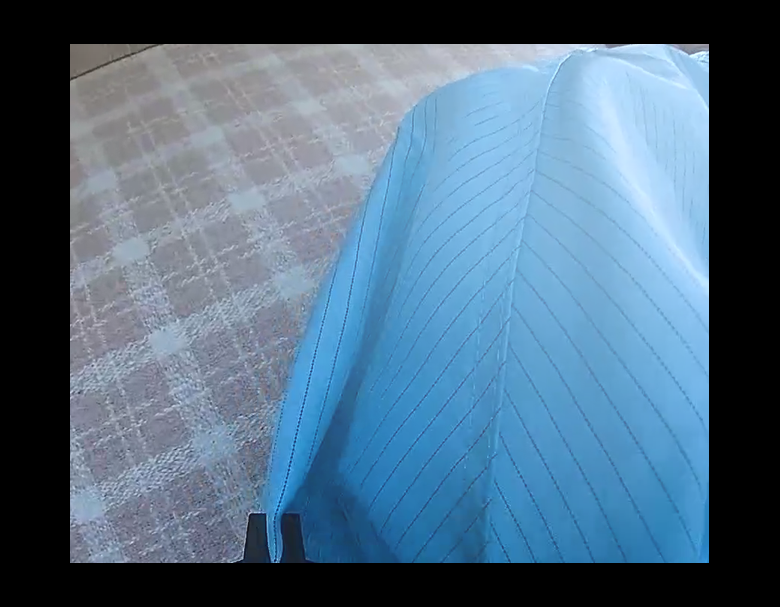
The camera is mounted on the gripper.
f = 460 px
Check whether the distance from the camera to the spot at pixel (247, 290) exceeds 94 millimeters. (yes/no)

yes

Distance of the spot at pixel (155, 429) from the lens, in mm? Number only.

129

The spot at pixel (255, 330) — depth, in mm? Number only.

151

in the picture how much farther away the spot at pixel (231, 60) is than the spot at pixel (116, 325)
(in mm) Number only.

64

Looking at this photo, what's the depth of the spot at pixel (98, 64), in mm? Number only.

183

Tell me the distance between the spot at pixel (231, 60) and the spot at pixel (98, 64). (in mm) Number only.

69

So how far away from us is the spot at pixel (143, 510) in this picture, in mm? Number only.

118

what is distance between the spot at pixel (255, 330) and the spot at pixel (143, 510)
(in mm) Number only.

71

